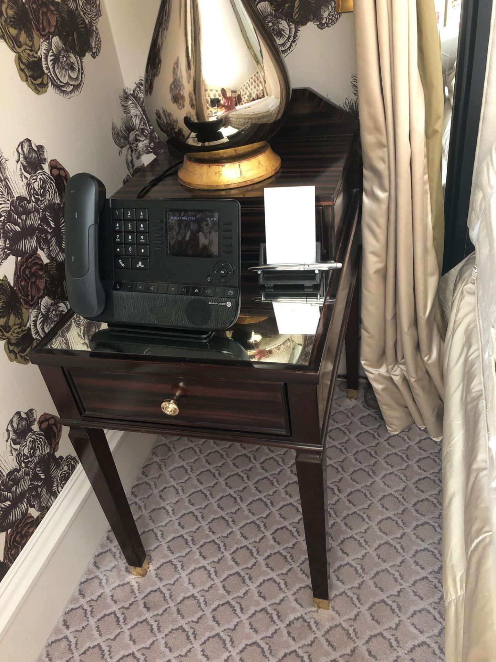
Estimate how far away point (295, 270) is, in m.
0.91
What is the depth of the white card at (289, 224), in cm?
88.9
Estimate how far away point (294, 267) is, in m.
0.90
